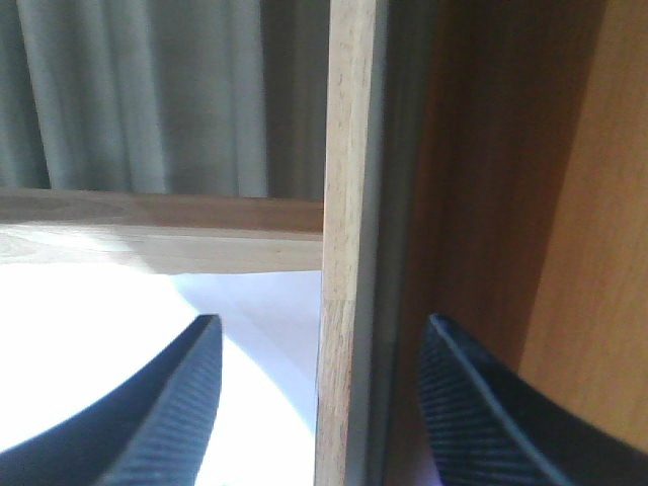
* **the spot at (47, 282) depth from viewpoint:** 38.7 centimetres
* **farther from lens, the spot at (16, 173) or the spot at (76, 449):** the spot at (16, 173)
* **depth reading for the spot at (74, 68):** 60.3 centimetres
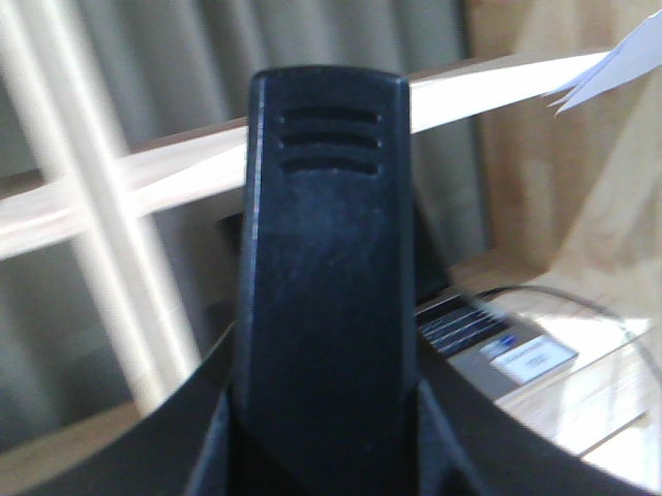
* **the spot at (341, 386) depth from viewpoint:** 9.0 centimetres
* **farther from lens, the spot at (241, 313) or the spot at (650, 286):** the spot at (650, 286)
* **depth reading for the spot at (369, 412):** 8.8 centimetres
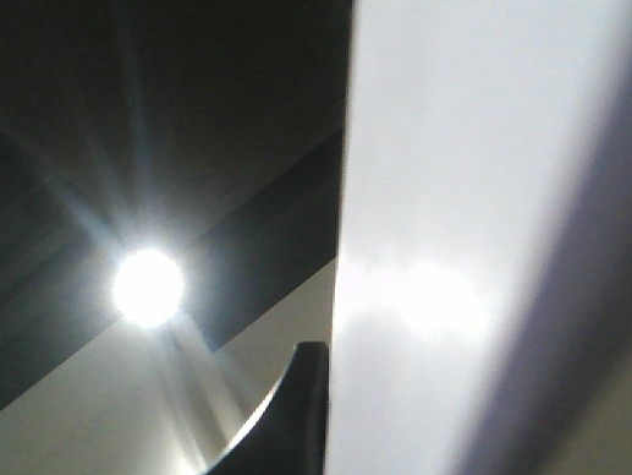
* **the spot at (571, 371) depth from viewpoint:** 6.1 centimetres
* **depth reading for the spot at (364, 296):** 8.5 centimetres
